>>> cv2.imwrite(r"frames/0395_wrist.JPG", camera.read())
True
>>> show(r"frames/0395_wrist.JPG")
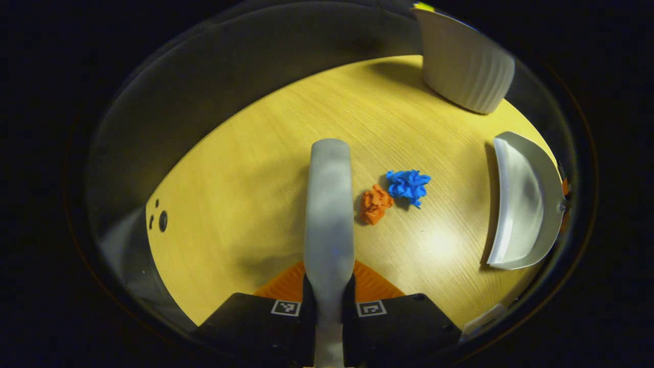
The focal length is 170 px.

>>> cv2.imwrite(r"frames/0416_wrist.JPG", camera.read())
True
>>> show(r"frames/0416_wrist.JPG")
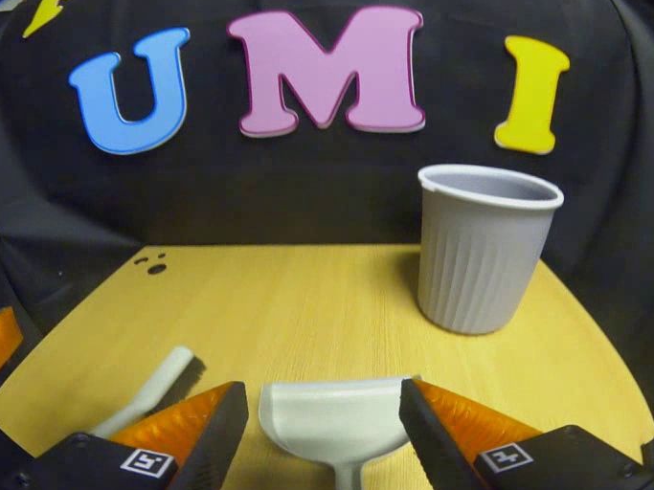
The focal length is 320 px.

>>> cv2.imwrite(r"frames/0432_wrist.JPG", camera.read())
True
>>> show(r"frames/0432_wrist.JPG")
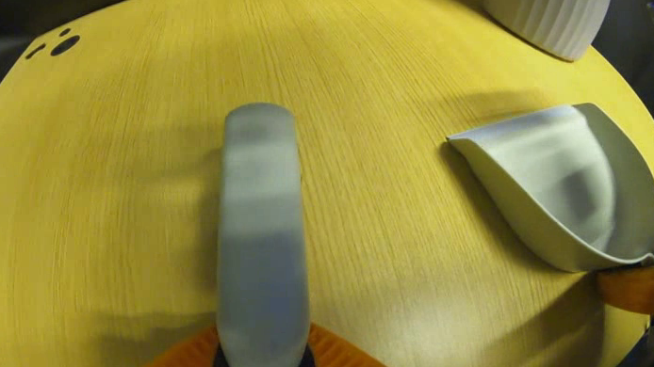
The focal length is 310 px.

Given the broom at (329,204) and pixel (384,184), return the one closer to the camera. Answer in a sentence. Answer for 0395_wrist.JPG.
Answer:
I'd say the broom at (329,204).
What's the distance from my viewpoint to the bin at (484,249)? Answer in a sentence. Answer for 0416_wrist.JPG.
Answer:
I'd say 37.0 cm.
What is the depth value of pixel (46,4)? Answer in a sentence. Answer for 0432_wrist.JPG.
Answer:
That's 25.1 cm.
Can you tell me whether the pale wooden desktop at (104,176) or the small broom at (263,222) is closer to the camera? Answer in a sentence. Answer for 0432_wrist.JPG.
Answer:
The small broom is closest.
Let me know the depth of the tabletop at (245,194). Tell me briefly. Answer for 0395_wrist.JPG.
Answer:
Approximately 19.5 cm.
